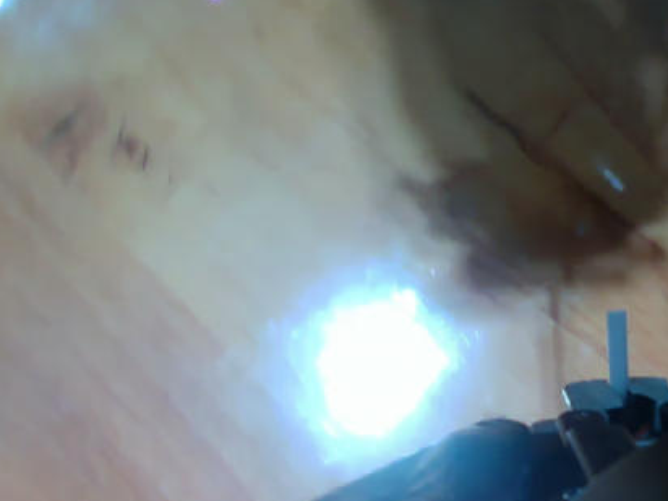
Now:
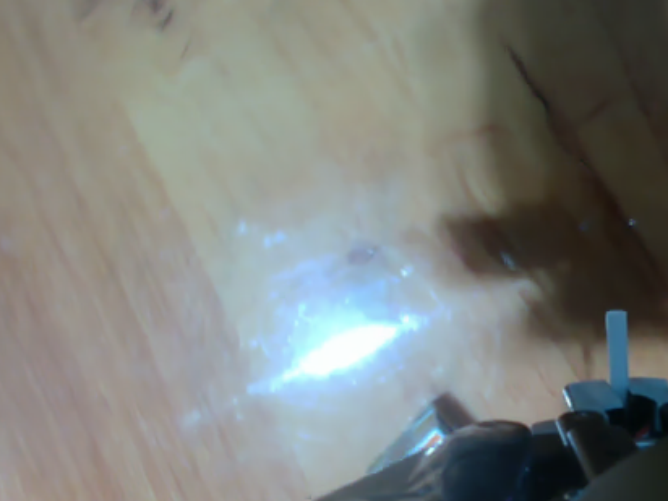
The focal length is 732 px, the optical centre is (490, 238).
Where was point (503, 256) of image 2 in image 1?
[514, 279]
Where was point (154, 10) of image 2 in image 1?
[131, 153]
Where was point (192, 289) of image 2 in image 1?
[243, 395]
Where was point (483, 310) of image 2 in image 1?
[511, 332]
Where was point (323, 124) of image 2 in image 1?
[315, 209]
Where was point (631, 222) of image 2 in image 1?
[621, 215]
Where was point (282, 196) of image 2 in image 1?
[299, 286]
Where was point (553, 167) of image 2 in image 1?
[535, 184]
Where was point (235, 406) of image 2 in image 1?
[315, 487]
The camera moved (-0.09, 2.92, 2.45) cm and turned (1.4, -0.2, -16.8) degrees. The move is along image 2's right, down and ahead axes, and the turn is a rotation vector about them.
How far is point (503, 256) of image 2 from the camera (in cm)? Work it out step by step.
Same point in image 1: (514, 279)
Lens distortion: small
Without the rotation = (514, 279) rotated by (-1.4, 0.2, 16.8) degrees = (501, 302)
Disparity in y = 302 - 256 = 46 px
Pixels from centre = 302 - 238 = 64 px
Depth = (focal length · move down - pixels from centre · move ahead) / disparity = (732 · 2.92 - 64 · 2.45) / 46 = (2137.44 - 156.8) / 46 = 1980.64 / 46 = 43.1 cm
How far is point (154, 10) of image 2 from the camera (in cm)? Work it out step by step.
Same point in image 1: (131, 153)
Lens distortion: small
Without the rotation = (131, 153) rotated by (-1.4, 0.2, 16.8) degrees = (173, 72)
Disparity in y = 72 - 10 = 62 px
Pixels from centre = 72 - 238 = -166 px
Depth = (focal length · move down - pixels from centre · move ahead) / disparity = (732 · 2.92 - (-166) · 2.45) / 62 = (2137.44 - (-406.7)) / 62 = 2544.14 / 62 = 41.0 cm
